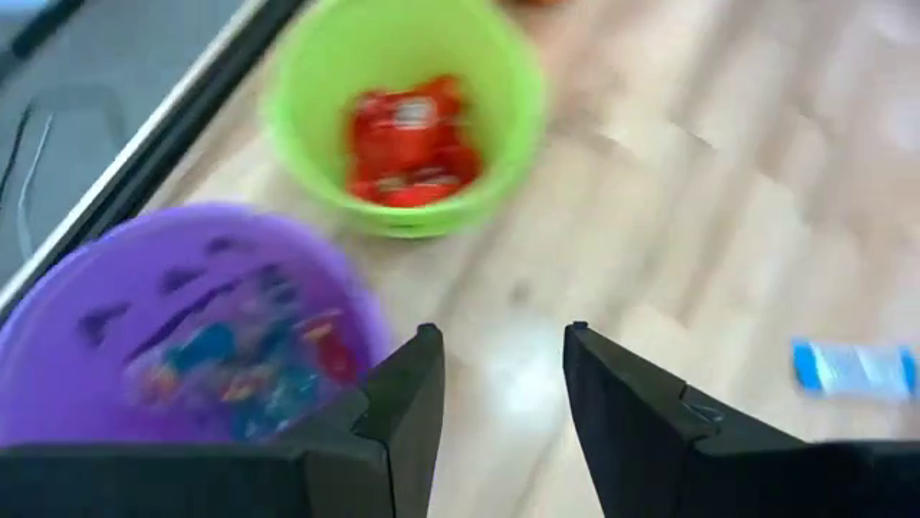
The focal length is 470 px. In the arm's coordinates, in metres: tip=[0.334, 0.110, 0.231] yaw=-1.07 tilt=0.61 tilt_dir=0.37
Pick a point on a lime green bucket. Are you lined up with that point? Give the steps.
Lime green bucket: at (362, 45)
Where the gripper would land if lowered vertically: (450, 371)
Offset right in the picture ≈ -0.064 m
Offset up in the picture ≈ 0.206 m
Picture right, in the arm's axes = (cos(yaw), sin(yaw)) = (cos(-1.07), sin(-1.07)) = (0.480, -0.877)
Picture up, in the arm's axes = (-sin(yaw), cos(yaw)) = (0.877, 0.480)
Move = offset right * picture right + offset up * picture up = -0.064 * (0.480, -0.877) + 0.206 * (0.877, 0.480) = (0.150, 0.155) m
Goal = tip + move = (0.334, 0.110) + (0.150, 0.155) = (0.484, 0.265) m
Length of the move = sqrt(0.150^2 + 0.155^2) = 0.216 m
Lined up (within 0.02 m)? 0.216 >= 0.02, so no
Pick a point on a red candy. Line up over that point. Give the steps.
Red candy: at (417, 160)
Where the gripper would land if lowered vertically: (450, 371)
Offset right in the picture ≈ -0.027 m
Offset up in the picture ≈ 0.137 m
Picture right, in the arm's axes = (cos(yaw), sin(yaw)) = (cos(-1.07), sin(-1.07)) = (0.480, -0.877)
Picture up, in the arm's axes = (-sin(yaw), cos(yaw)) = (0.877, 0.480)
Move = offset right * picture right + offset up * picture up = -0.027 * (0.480, -0.877) + 0.137 * (0.877, 0.480) = (0.107, 0.089) m
Goal = tip + move = (0.334, 0.110) + (0.107, 0.089) = (0.441, 0.199) m
Length of the move = sqrt(0.107^2 + 0.089^2) = 0.139 m
Lined up to begin with (within 0.02 m)? 0.139 >= 0.02, so no
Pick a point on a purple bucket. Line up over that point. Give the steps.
Purple bucket: at (199, 245)
Where the gripper would land if lowered vertically: (450, 371)
Offset right in the picture ≈ -0.141 m
Offset up in the picture ≈ 0.063 m
Picture right, in the arm's axes = (cos(yaw), sin(yaw)) = (cos(-1.07), sin(-1.07)) = (0.480, -0.877)
Picture up, in the arm's axes = (-sin(yaw), cos(yaw)) = (0.877, 0.480)
Move = offset right * picture right + offset up * picture up = -0.141 * (0.480, -0.877) + 0.063 * (0.877, 0.480) = (-0.012, 0.154) m
Goal = tip + move = (0.334, 0.110) + (-0.012, 0.154) = (0.322, 0.264) m
Length of the move = sqrt((-0.012)^2 + 0.154^2) = 0.154 m
Lined up to begin with (within 0.02 m)? 0.154 >= 0.02, so no
